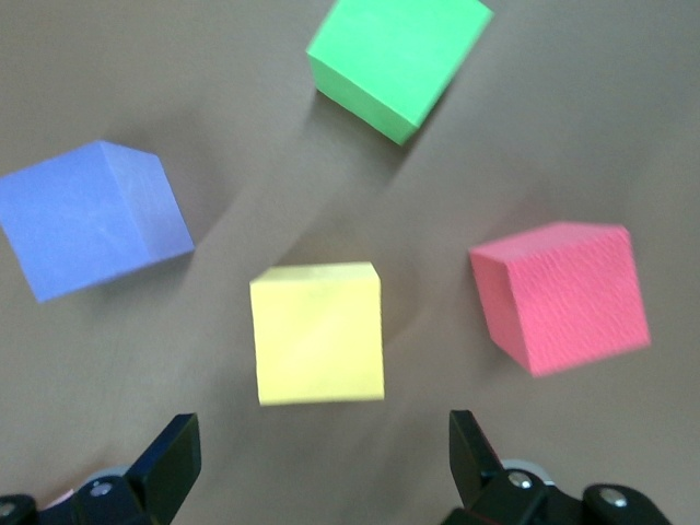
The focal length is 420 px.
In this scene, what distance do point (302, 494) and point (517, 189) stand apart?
0.24 meters

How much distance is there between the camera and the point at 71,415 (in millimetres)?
271

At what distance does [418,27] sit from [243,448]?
263 mm

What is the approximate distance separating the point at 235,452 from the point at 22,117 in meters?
0.24

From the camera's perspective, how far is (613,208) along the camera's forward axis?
0.847 ft

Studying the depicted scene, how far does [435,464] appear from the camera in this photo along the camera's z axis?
10.98 inches

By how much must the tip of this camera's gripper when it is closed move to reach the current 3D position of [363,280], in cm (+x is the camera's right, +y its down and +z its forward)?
(1.6, -5.2, 3.8)

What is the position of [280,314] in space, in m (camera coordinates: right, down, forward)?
(-0.034, 0.024, 0.203)

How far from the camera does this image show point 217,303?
262 mm

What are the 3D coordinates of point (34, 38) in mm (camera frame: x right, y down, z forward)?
(-182, -129, 241)

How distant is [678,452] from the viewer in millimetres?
280

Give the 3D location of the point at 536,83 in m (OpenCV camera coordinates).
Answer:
(0.109, -0.107, 0.248)

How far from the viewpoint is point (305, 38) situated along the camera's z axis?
24.3 cm

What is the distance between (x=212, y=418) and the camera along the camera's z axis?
0.27m

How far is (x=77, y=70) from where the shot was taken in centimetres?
24.3

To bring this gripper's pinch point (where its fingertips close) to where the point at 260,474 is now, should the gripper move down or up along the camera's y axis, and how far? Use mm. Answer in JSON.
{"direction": "down", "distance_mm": 79}

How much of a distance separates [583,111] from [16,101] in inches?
13.14

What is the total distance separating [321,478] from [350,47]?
0.26m

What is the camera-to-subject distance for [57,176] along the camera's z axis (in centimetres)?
19.2

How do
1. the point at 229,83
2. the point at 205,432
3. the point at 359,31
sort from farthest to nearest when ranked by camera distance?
the point at 205,432
the point at 229,83
the point at 359,31

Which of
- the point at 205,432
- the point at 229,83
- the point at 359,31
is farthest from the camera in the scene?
the point at 205,432

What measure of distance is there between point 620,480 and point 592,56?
27.3 cm

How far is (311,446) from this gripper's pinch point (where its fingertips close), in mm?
128

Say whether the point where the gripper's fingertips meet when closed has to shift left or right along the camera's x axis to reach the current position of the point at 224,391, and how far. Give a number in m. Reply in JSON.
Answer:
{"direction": "left", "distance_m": 0.071}

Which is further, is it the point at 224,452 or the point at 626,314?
the point at 224,452

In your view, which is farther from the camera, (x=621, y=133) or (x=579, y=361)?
(x=621, y=133)

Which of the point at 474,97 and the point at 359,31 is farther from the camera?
the point at 474,97
